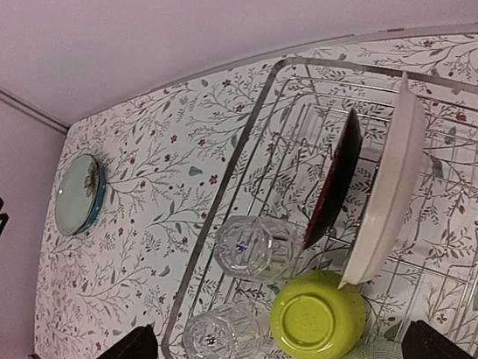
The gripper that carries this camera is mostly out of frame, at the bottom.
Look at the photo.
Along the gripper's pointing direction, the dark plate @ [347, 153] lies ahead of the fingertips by 0.176 metres.
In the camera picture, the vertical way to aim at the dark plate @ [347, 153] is up.
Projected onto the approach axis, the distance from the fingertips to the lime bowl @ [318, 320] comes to 0.138 metres.
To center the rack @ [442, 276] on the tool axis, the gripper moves 0.200 metres to the right and 0.136 metres down.
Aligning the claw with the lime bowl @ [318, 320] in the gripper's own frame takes 0.043 metres to the right and 0.150 metres down.
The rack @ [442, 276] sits 0.298 metres from the gripper's fingertips.
